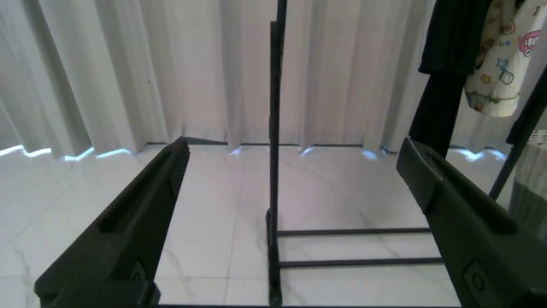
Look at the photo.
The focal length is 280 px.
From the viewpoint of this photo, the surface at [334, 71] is 1.48 m away.
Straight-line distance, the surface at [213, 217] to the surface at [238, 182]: 0.25 m.
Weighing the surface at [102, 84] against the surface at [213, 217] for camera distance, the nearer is the surface at [213, 217].
